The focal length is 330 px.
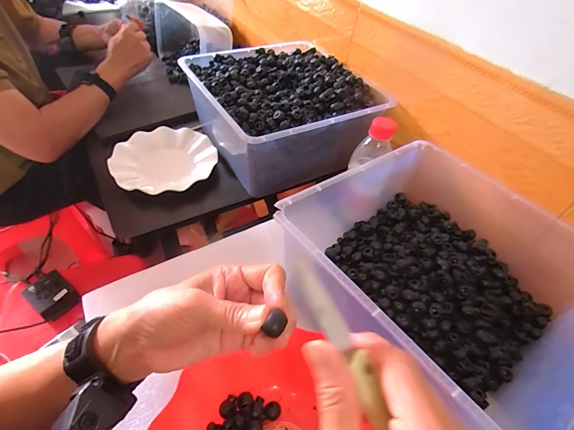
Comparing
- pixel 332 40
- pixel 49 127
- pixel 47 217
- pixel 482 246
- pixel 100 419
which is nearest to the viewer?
pixel 100 419

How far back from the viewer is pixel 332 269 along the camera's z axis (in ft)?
0.986

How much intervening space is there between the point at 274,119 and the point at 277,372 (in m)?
0.358

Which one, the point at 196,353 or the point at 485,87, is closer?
the point at 196,353

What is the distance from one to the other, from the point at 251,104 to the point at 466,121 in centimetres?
32.8

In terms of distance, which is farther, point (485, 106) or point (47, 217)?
point (47, 217)

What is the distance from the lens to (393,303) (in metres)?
0.397

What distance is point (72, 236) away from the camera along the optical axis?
937mm

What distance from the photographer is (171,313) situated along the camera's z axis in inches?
8.72

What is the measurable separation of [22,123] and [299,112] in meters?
0.488

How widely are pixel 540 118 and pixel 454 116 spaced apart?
116mm

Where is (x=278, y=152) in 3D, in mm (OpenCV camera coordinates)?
(-13, -98, 509)

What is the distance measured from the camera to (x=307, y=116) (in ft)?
1.745

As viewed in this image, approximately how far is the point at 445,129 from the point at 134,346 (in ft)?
1.665

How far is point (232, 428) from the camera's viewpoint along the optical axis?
311mm

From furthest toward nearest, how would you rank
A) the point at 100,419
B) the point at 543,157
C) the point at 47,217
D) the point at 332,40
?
the point at 47,217 → the point at 332,40 → the point at 543,157 → the point at 100,419

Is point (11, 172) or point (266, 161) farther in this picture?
point (11, 172)

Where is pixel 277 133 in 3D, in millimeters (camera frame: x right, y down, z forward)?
(-13, -118, 470)

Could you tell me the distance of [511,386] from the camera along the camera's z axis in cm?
35.0

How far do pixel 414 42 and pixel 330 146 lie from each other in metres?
0.202

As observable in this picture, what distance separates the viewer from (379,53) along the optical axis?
0.570m

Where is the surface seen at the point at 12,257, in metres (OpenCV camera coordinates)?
(-1.062, 0.163, 1.257)

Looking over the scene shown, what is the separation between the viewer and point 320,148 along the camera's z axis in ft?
1.857
